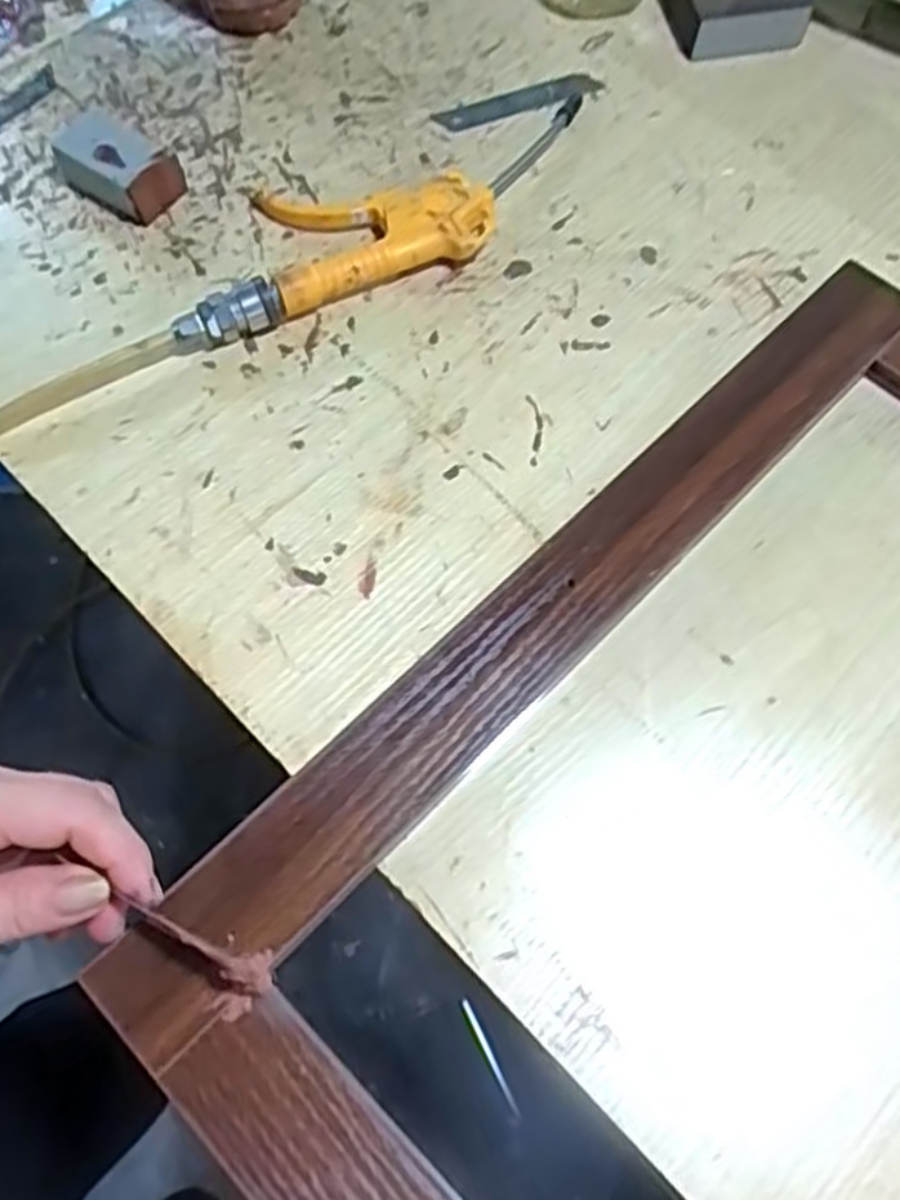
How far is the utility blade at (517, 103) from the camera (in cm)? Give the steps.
Endpoints: (438, 125), (597, 80)
Physical span ≈ 9.6 cm
Span in pixels = √((597 - 438)² + (125 - 80)²) = 165 px
Focal length ≈ 930 px
Distance = focal length × physical span / span in pixels = 930 × 9.6 / 165 = 54.1 cm
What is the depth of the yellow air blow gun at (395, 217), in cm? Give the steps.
Endpoints: (177, 354), (583, 97)
Physical span ≈ 24.8 cm
Span in pixels = √((583 - 177)² + (354 - 97)²) = 481 px
Distance = focal length × physical span / span in pixels = 930 × 24.8 / 481 = 48.0 cm
